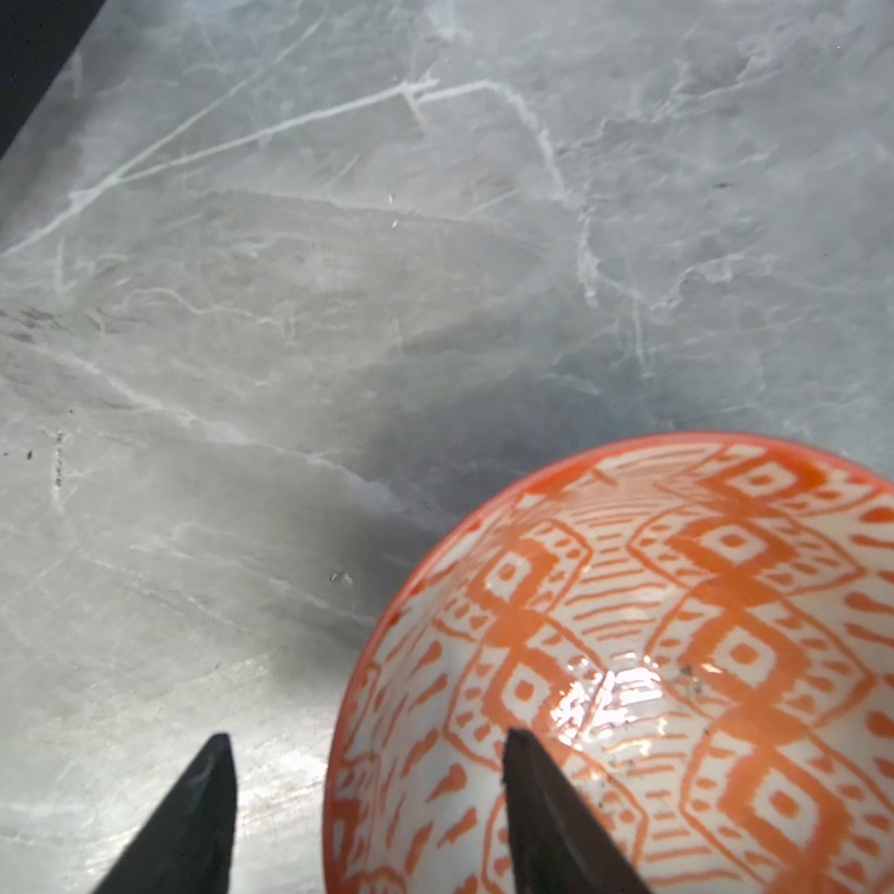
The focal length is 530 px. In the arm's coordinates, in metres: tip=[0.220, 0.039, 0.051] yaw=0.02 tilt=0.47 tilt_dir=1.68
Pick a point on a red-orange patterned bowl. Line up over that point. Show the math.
Red-orange patterned bowl: pixel (778, 672)
Going straight down, the gripper lands at: (364, 758)
Error right in the image ≈ 0.087 m
Error up in the image ≈ 0.007 m
Image right, in the arm's axes = (cos(yaw), sin(yaw)) = (cos(0.02), sin(0.02)) = (1.000, 0.020)
Image up, in the arm's axes = (-sin(yaw), cos(yaw)) = (-0.020, 1.000)
Move = error right · image right + error up · image up = 0.087 · (1.000, 0.020) + 0.007 · (-0.020, 1.000) = (0.087, 0.009) m
New position = tip + move = (0.220, 0.039) + (0.087, 0.009) = (0.307, 0.048) m
Length of the move = √(0.087² + 0.009²) = 0.087 m
Lined up already (within 0.02 m)? 0.087 ≥ 0.02, so no
